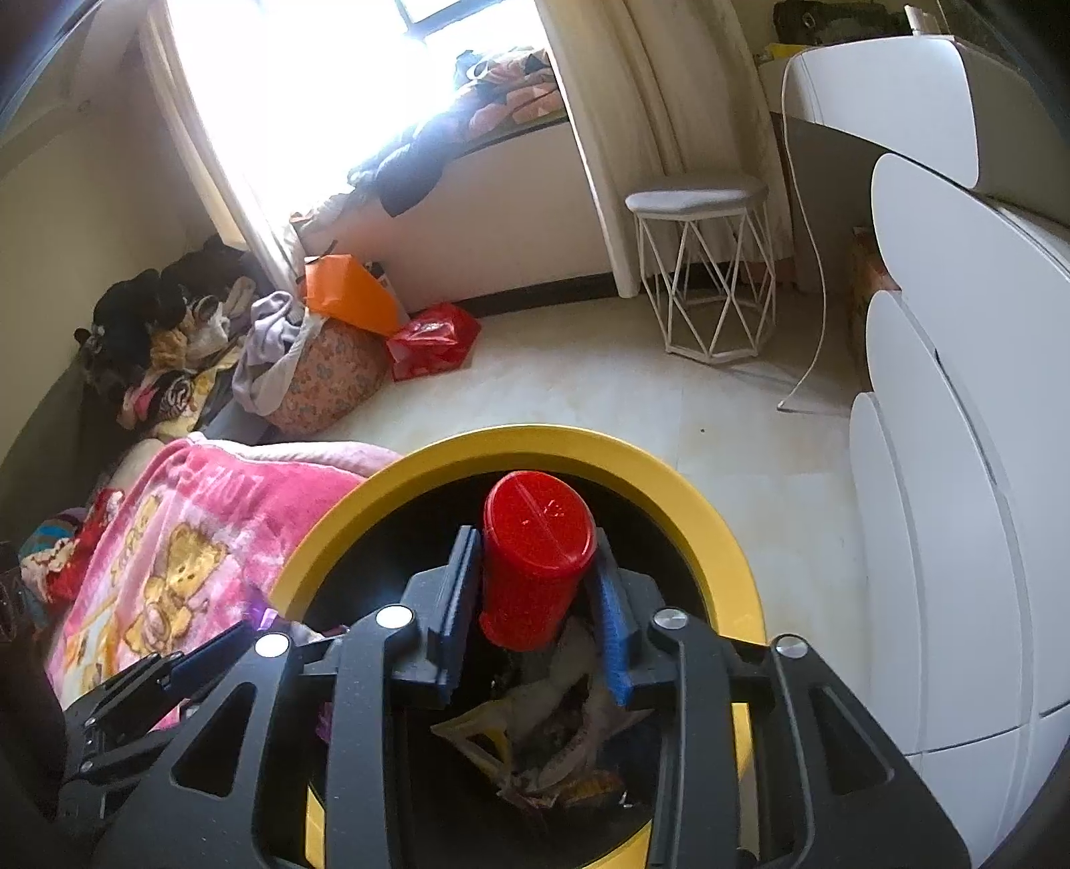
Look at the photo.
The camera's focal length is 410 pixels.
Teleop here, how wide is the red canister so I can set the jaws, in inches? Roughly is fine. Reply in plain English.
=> Something like 1 inch.
